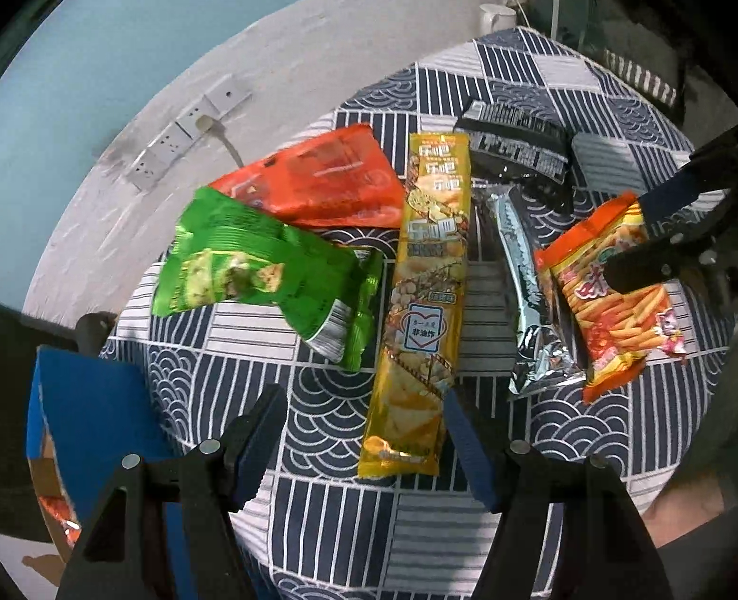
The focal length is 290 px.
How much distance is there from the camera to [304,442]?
161mm

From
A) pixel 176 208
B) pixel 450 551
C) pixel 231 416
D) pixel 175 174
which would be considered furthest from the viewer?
pixel 176 208

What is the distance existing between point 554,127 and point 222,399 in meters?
0.323

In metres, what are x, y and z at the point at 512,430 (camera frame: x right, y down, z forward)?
(0.084, 0.075, 0.144)

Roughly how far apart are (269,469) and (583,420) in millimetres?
197

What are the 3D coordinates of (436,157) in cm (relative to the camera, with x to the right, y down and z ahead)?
(4.5, -9.5, 17.5)

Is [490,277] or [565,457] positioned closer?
[565,457]

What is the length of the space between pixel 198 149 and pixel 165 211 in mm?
182

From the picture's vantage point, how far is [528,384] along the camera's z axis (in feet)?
0.450

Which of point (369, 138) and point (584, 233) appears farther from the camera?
point (369, 138)

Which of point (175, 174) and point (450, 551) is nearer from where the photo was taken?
point (450, 551)

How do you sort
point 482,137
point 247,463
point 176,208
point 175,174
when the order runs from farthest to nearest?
point 176,208 → point 175,174 → point 482,137 → point 247,463

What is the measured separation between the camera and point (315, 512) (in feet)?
0.460

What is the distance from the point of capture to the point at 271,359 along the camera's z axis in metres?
0.183

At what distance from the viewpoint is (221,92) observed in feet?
1.549

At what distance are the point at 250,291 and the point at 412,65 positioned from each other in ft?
0.926

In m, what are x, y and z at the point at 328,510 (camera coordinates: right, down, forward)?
(-0.024, 0.126, 0.141)

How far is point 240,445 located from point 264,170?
203mm

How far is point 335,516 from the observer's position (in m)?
0.139

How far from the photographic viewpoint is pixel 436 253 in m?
0.155

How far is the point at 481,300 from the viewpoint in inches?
6.94

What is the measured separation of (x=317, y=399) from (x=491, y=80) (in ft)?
1.122

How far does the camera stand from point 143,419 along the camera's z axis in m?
0.173
